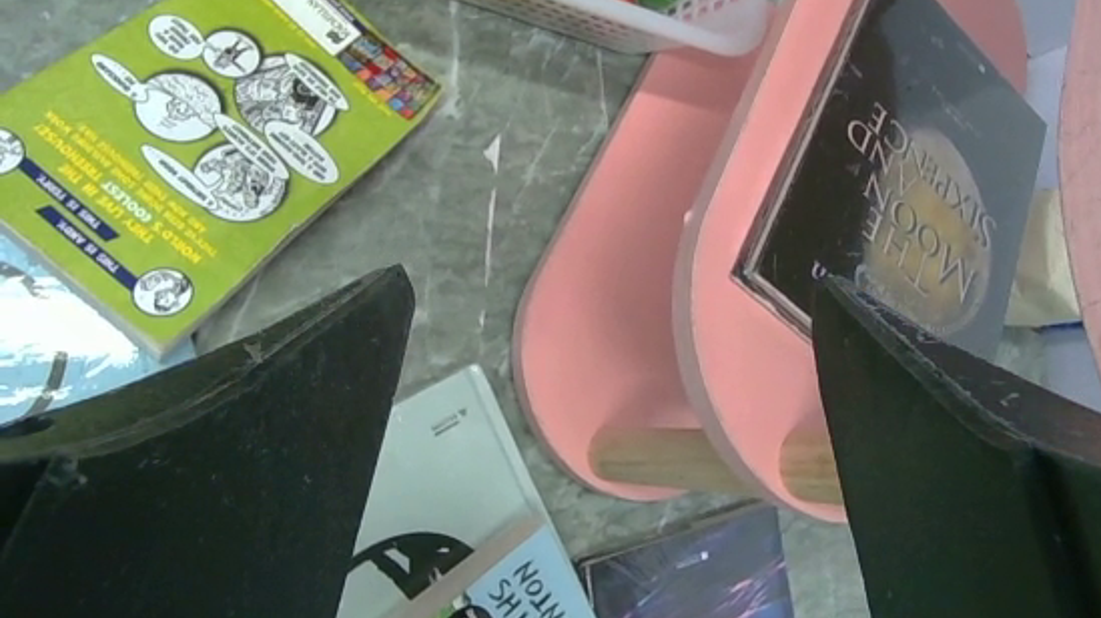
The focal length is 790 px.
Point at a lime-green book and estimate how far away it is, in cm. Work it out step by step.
Pixel: (175, 149)
Edges: (110, 32), (292, 233)
Size in the image = sqrt((292 - 110)**2 + (233 - 32)**2) = 271 px
Physical size ~ 12.9 cm
Depth = focal length * physical size / size in the image = 790 * 12.9 / 271 = 37.6 cm
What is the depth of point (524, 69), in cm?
53.1
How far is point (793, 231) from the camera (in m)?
0.337
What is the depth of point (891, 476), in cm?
10.3
